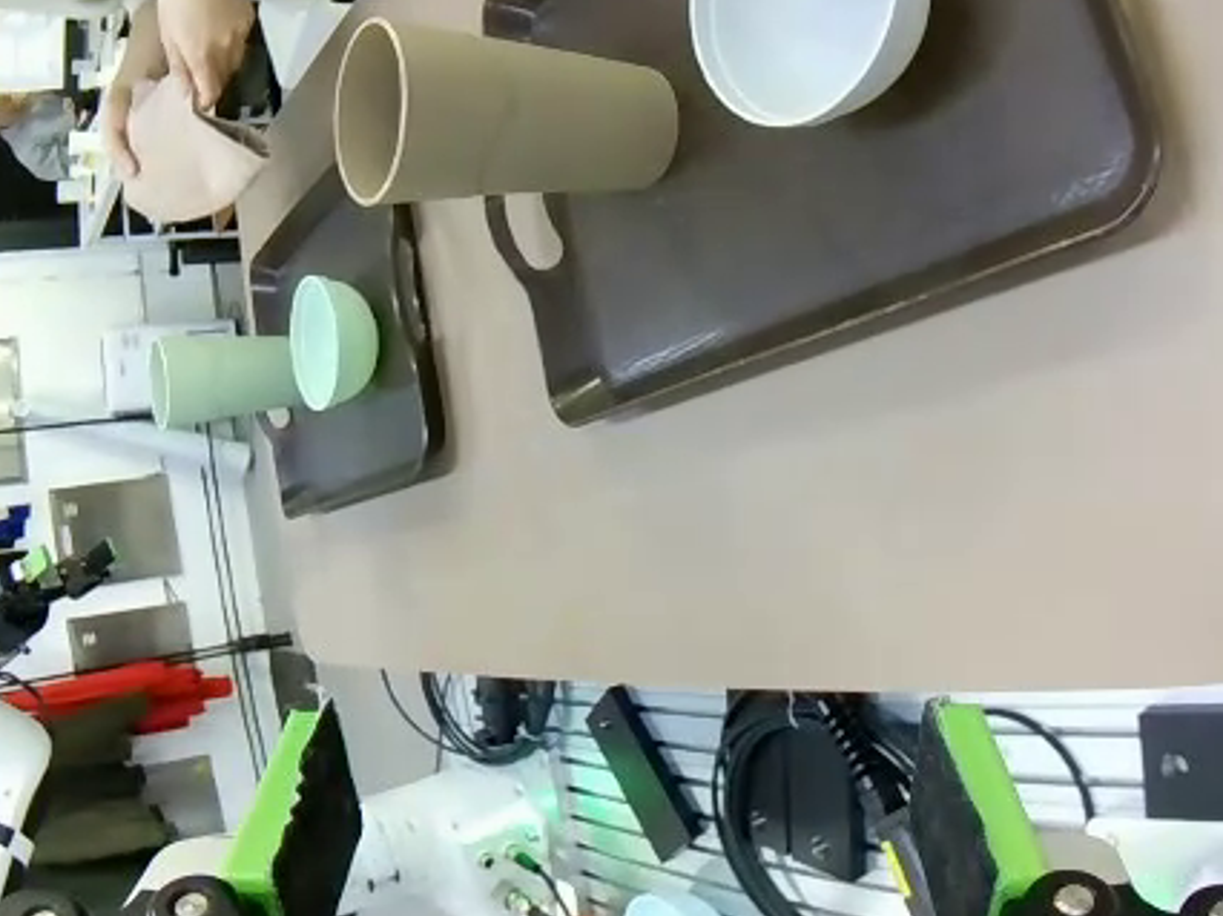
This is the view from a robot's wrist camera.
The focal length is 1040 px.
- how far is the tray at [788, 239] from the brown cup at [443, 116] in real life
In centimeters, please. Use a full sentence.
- The distance from the brown cup at [443, 116] to the tray at [788, 239] is 16.8 cm.
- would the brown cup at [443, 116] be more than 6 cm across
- Yes
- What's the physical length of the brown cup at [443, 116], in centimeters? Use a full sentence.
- In the real world, the longest dimension of the brown cup at [443, 116] is about 17.4 cm.
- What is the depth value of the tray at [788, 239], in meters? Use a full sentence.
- From the lens, the tray at [788, 239] is about 0.478 m away.
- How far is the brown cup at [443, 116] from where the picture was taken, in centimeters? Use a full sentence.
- The distance from the camera to the brown cup at [443, 116] is 43.6 cm.
